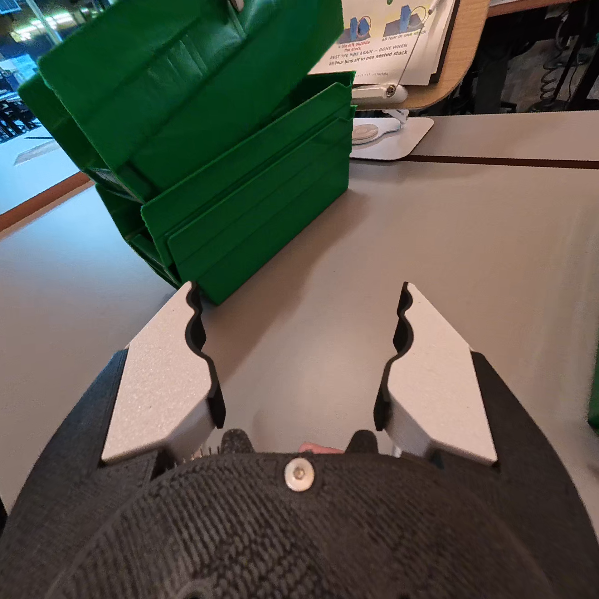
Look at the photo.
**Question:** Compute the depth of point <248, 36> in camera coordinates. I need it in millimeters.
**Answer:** Approximately 187mm.

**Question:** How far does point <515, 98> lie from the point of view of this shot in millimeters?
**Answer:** Approximately 1967mm.

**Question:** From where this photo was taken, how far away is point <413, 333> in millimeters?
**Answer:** Approximately 91mm.

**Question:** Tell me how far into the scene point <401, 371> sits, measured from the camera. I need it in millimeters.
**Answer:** Approximately 76mm.

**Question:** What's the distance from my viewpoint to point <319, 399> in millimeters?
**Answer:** Approximately 200mm.

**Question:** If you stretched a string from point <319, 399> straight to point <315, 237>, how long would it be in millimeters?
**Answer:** Approximately 205mm.

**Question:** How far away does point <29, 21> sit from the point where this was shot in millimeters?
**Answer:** Approximately 4120mm.

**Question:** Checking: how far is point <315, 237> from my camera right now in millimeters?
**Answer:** Approximately 328mm.

